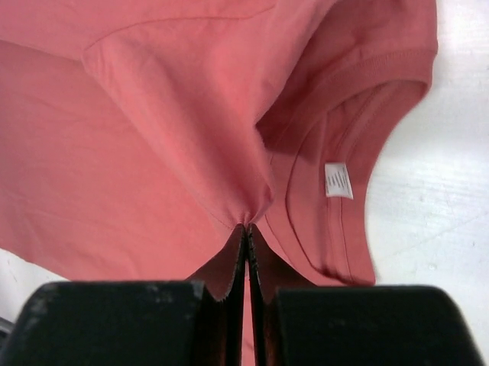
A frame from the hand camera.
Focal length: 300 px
The vector from the small white label at pixel (338,179) to the ribbed collar at pixel (368,77) has a length of 8 cm.
A ruler laid along the small white label would read about 3 cm.
The small white label has a width of 2 cm.
Relative to the camera, the ribbed collar sits at a depth of 20 cm.
